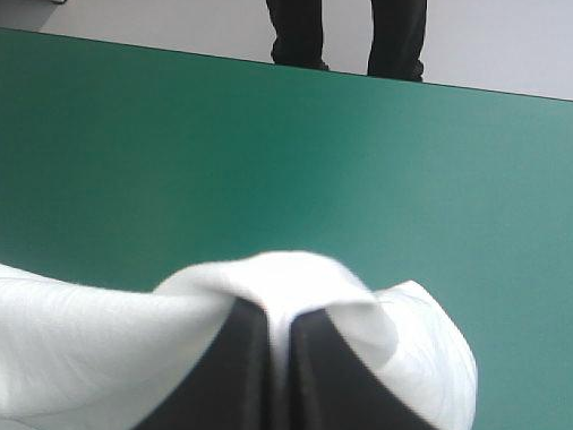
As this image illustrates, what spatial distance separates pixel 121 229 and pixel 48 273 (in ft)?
0.281

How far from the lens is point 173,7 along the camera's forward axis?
2016 millimetres

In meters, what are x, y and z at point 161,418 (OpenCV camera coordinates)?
(-0.016, 0.026, 0.074)

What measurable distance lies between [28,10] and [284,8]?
1.280m

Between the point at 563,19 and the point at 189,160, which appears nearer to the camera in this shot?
the point at 189,160

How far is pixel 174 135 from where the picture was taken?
0.665 metres

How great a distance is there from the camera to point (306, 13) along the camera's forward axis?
54.79 inches

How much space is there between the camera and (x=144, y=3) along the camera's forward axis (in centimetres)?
204.5

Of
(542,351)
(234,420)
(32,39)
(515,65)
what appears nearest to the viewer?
(234,420)

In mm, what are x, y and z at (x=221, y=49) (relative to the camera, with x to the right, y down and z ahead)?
(-220, -562, 1859)

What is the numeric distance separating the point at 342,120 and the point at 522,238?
229 mm

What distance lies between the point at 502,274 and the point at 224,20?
1647 mm

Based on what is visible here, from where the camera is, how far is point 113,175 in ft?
2.106

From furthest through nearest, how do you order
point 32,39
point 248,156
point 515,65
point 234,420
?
point 515,65 → point 32,39 → point 248,156 → point 234,420

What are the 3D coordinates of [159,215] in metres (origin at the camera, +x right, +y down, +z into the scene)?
(-0.139, 0.001, 0.605)

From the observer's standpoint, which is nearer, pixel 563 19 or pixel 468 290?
pixel 468 290

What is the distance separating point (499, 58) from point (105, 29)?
1.353 meters

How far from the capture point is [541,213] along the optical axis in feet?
1.812

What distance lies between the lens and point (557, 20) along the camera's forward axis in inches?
70.12

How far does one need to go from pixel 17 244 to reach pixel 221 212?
0.226 m

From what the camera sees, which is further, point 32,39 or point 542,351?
point 32,39

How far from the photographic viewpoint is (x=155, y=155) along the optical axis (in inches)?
25.65

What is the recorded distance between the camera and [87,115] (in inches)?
27.60
